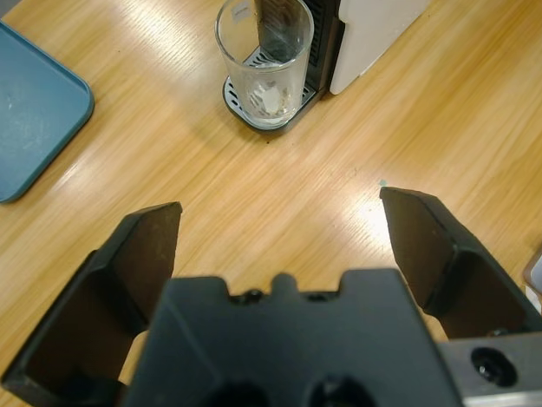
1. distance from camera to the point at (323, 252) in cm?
26.5 cm.
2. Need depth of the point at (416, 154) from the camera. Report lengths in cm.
28.6 cm.
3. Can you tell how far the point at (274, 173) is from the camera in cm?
28.7 cm.
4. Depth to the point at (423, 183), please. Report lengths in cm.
27.8 cm.
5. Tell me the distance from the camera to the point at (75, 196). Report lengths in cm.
28.8 cm.
